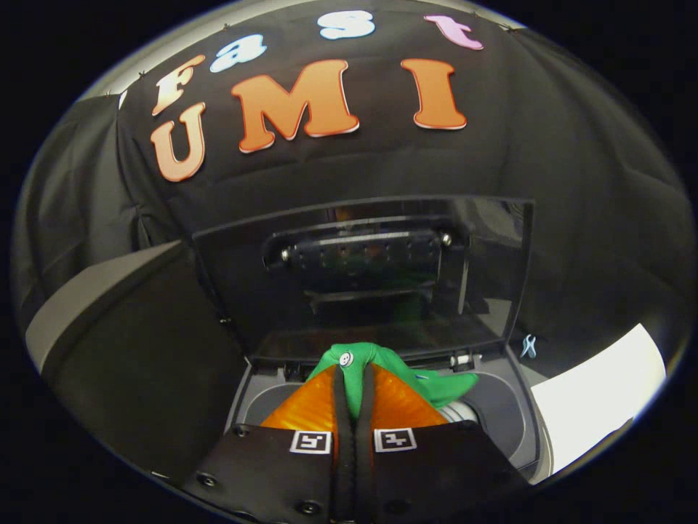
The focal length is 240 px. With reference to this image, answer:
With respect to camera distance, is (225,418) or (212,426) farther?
(225,418)

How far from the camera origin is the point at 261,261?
25.1 centimetres

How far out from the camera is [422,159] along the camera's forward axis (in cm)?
63.4

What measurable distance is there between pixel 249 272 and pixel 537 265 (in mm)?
990

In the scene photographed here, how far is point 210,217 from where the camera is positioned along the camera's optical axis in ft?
2.69

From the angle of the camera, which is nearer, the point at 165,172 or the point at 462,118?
the point at 462,118

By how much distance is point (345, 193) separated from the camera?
71.0 centimetres

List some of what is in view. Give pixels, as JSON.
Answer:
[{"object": "bright green garment", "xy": [392, 367]}, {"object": "open washing machine", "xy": [507, 407]}]

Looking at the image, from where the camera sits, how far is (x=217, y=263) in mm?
252

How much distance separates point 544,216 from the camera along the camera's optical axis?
639 mm

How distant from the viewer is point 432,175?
0.66 metres

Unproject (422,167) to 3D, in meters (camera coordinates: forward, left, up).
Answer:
(0.648, -0.221, 0.330)

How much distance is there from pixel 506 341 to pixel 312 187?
68.3 centimetres

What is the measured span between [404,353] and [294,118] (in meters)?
0.76

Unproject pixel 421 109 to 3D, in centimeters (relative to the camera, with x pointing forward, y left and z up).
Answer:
(55.4, -21.3, 53.2)

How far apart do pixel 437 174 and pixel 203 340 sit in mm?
743

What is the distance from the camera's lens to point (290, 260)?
0.819 feet

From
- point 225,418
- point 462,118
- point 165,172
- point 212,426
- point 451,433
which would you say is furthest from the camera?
point 165,172
